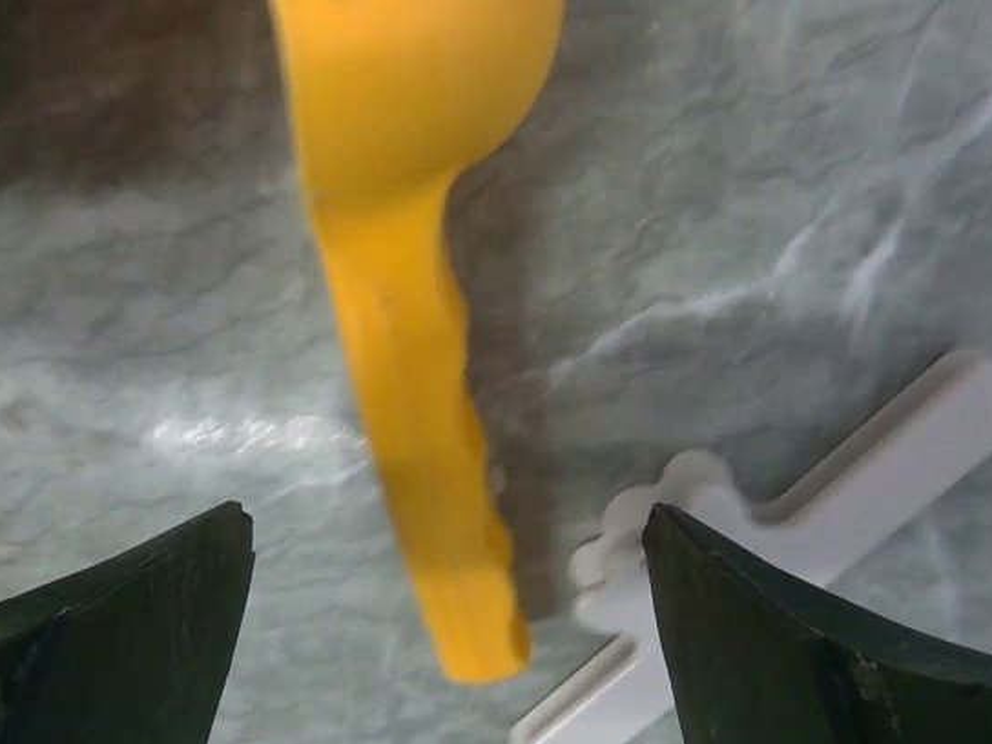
[request] Along the image's horizontal, which way should someone push the white clip near <967, 405> to move it toward the yellow scoop near <409, 90>, right or left?
A. left
B. right
[reply] A
[request] To widen the gap between the yellow scoop near <409, 90> and the white clip near <967, 405> by nudging only the white clip near <967, 405>, which side of the white clip near <967, 405> do you touch, left or right, in the camera's view?
A. right
B. left
[reply] B
[request] Someone ordered these by distance from the lens, farthest first: the white clip near <967, 405>, then the yellow scoop near <409, 90>. Is that wrong or correct?
A. wrong
B. correct
[reply] B
[request] If the camera's near clipping plane were pushed steadily outward, which of the yellow scoop near <409, 90> or the white clip near <967, 405> would get clipped first?
A. the white clip
B. the yellow scoop
[reply] B
